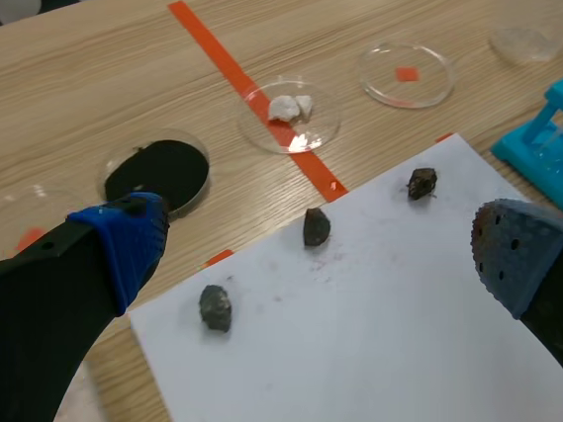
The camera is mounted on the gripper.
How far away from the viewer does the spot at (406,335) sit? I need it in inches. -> about 9.8 inches
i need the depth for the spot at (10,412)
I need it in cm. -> about 6.5 centimetres
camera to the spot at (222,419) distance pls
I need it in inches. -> about 8.7 inches
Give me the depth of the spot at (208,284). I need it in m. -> about 0.265 metres
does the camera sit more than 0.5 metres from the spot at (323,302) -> no
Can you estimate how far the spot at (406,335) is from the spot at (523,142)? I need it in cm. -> about 19.0 centimetres
